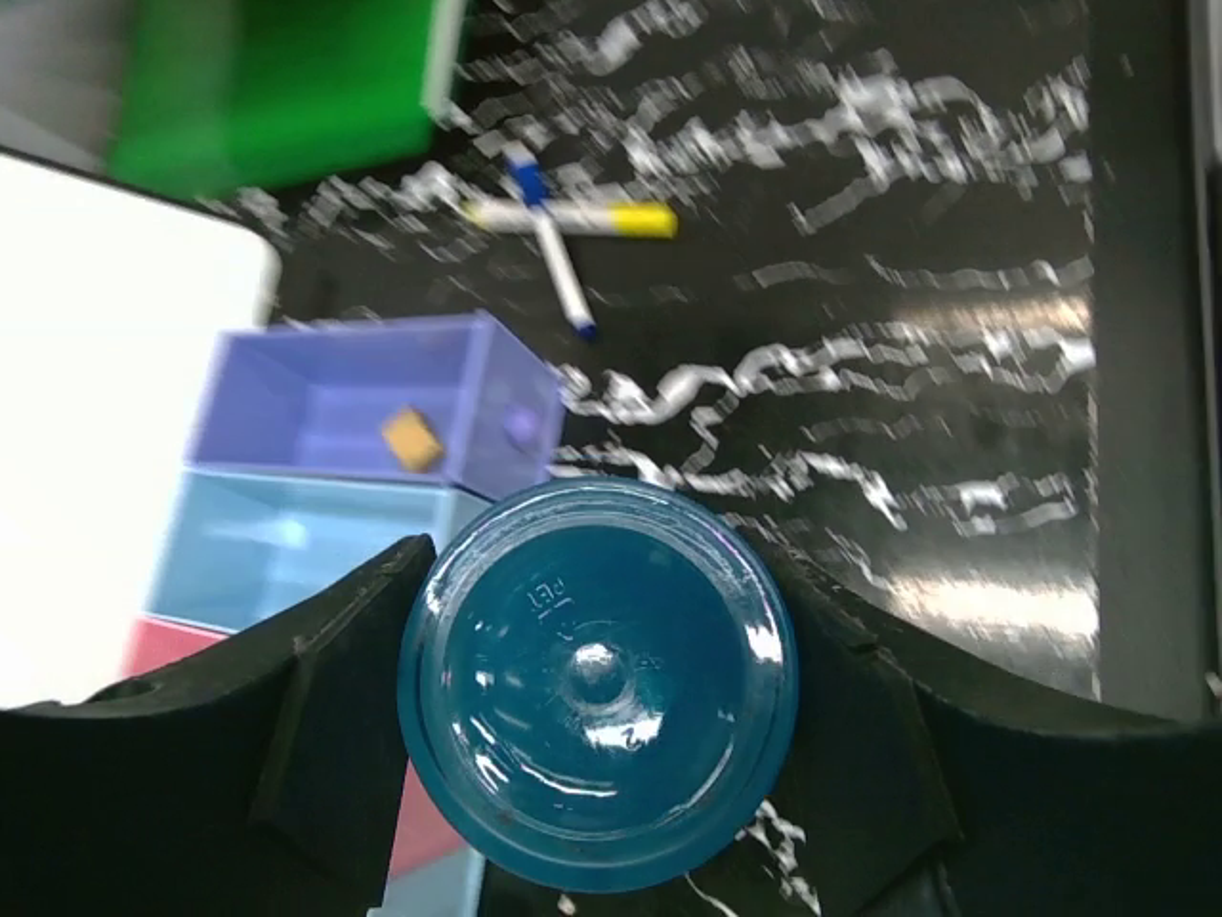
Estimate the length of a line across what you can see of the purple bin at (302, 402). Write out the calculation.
Physical size: about 18.1 cm
Opposite edges: (218, 376), (561, 414)
Size in the image = sqrt((561 - 218)^2 + (414 - 376)^2) = 345 px
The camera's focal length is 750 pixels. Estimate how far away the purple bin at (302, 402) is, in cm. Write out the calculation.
Distance from the camera = focal length * physical size / size in the image = 750 * 18.1 / 345 = 39.3 cm
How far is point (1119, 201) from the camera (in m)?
0.31
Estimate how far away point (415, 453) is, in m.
0.39
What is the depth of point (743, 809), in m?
0.11
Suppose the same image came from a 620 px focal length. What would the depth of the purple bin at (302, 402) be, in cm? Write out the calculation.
Distance from the camera = focal length * physical size / size in the image = 620 * 18.1 / 345 = 32.5 cm
